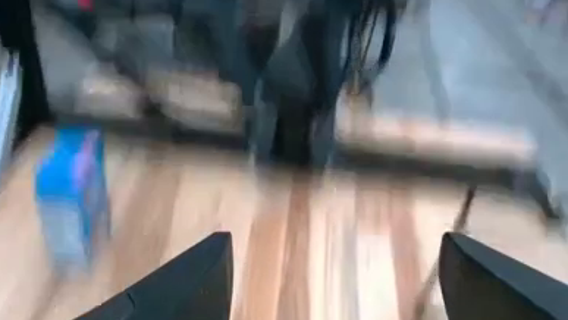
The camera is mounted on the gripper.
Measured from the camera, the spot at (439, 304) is 51.9 centimeters away.
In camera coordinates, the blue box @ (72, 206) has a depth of 45.6 centimeters.
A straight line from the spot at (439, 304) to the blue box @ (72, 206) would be 39.9 centimeters long.
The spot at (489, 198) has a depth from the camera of 66.1 centimeters.
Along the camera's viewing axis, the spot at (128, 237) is 54.3 centimeters out.
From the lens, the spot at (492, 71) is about 307.8 centimeters away.
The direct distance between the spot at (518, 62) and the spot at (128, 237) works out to 331.3 centimeters.
